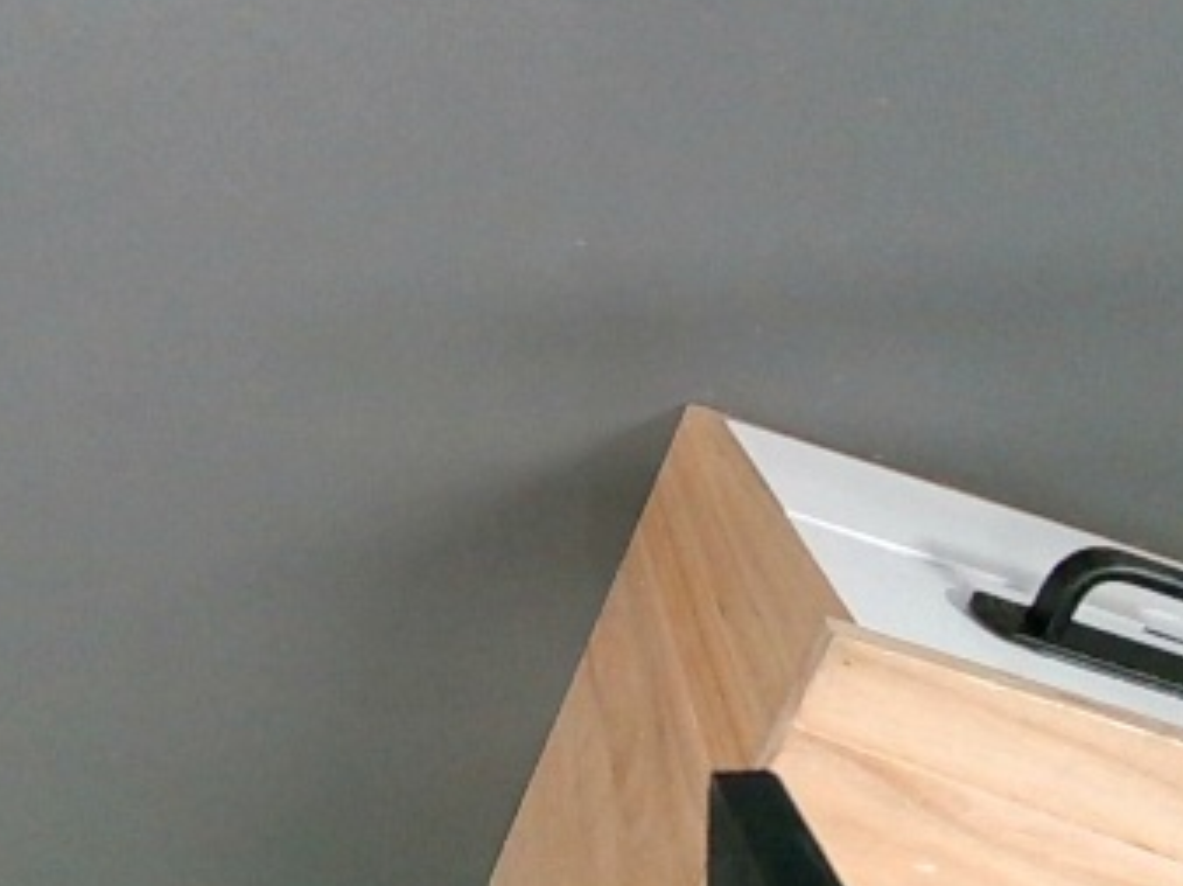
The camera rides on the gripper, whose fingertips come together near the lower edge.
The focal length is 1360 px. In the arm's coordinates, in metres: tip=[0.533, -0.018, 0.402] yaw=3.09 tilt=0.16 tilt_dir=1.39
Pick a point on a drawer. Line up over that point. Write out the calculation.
Drawer: pixel (1128, 618)
Going straight down, the gripper lands at: (396, 259)
Gap right in the image ≈ 0.246 m
Gap up in the image ≈ -0.100 m
Image right, in the arm's axes = (cos(yaw), sin(yaw)) = (cos(3.09), sin(3.09)) = (-0.999, 0.052)
Image up, in the arm's axes = (-sin(yaw), cos(yaw)) = (-0.052, -0.999)
Move = gap right × image right + gap up × image up = 0.246 × (-0.999, 0.052) + (-0.100) × (-0.052, -0.999) = (-0.241, 0.113) m
Goal = tip + move = (0.533, -0.018) + (-0.241, 0.113) = (0.292, 0.095) m
Length of the move = √((-0.241)² + 0.113²) = 0.266 m
Lined up before moving (within 0.02 m)? 0.266 ≥ 0.02, so no
